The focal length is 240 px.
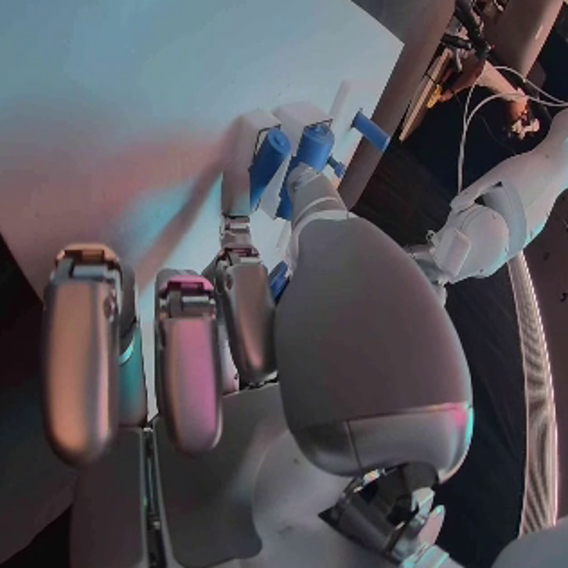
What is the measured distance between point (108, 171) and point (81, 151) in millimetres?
13

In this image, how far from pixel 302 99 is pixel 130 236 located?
12.2 centimetres

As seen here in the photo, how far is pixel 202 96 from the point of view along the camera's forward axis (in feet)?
0.263

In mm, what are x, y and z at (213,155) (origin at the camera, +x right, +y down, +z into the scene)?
(-35, -50, 108)

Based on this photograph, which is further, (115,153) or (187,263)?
(187,263)

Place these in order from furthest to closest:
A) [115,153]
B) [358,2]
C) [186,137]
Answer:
1. [358,2]
2. [186,137]
3. [115,153]

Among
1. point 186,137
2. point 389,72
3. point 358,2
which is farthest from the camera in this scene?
point 389,72

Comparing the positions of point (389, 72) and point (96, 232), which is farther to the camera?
point (389, 72)

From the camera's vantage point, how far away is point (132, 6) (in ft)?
0.129

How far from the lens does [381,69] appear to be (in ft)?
0.698

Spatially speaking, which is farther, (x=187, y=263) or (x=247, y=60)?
(x=187, y=263)

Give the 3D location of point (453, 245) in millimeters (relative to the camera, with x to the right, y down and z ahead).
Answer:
(229, -35, 279)

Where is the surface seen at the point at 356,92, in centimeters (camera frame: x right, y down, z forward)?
(7.1, -14.3, 19.3)

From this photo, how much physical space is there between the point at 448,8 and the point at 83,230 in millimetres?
672

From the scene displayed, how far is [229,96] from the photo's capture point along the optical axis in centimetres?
9.1

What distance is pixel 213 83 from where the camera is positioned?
0.080 metres

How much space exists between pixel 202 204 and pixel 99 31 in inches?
3.52

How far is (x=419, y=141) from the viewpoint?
202.8 centimetres

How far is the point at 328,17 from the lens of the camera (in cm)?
10.2

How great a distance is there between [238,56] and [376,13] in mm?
150

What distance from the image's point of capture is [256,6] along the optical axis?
6.9 centimetres

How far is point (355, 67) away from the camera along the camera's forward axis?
0.163 m

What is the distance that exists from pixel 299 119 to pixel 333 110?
0.250ft
